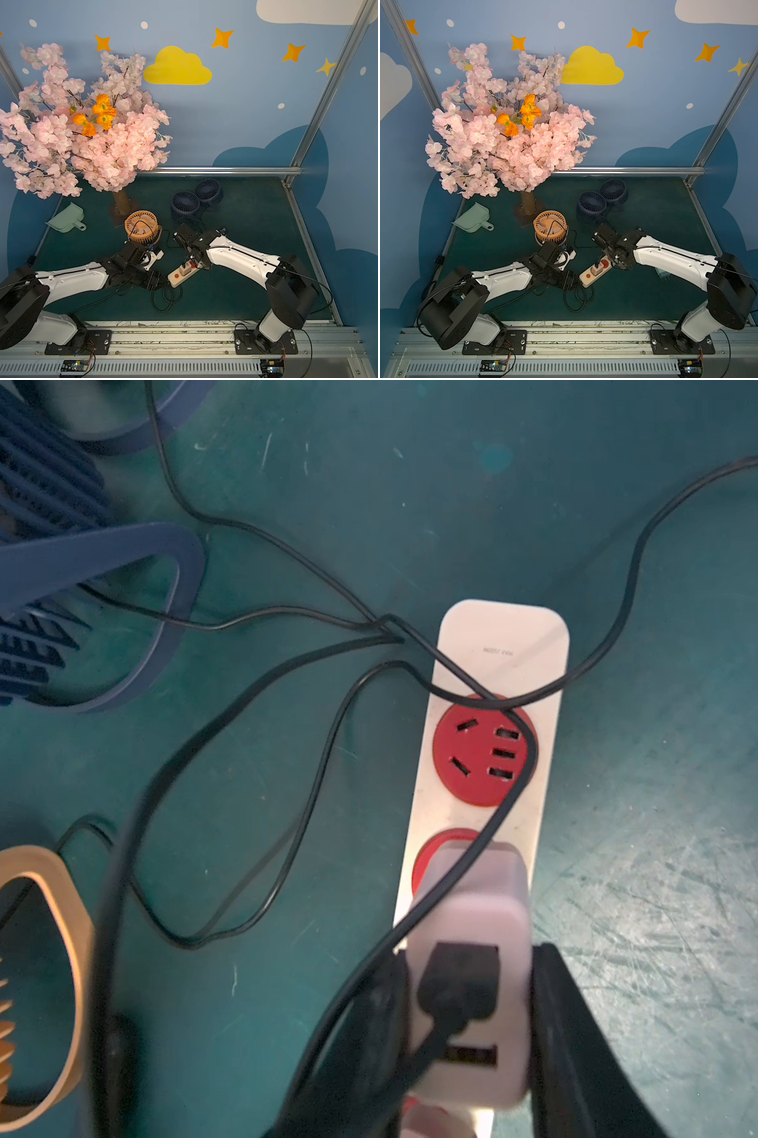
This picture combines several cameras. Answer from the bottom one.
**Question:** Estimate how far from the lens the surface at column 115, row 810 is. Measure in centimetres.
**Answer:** ~25.4 cm

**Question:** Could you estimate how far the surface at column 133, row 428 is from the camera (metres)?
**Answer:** ~0.236 m

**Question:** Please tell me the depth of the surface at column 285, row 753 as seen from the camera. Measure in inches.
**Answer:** ~8.4 in

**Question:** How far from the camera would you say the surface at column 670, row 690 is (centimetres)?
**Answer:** ~14.6 cm

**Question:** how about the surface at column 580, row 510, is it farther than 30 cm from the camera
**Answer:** No

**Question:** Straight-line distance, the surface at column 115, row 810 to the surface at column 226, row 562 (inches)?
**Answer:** ~5.3 in

